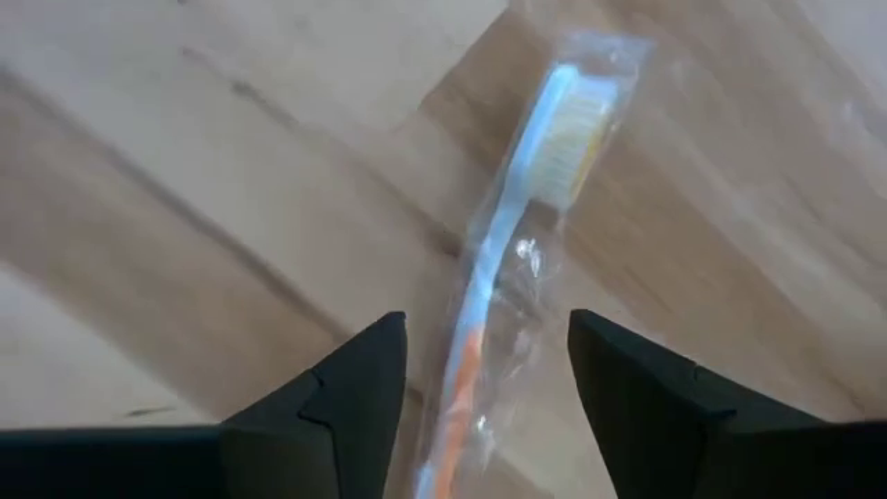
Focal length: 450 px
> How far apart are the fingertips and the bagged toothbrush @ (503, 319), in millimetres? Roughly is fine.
8 millimeters
